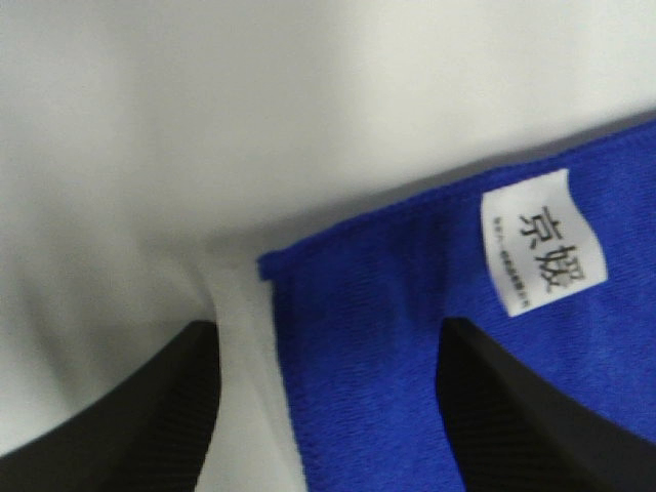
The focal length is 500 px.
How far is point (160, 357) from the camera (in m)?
0.10
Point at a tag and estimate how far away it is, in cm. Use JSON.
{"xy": [543, 251], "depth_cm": 13.1}
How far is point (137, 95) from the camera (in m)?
0.11
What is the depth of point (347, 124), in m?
0.12
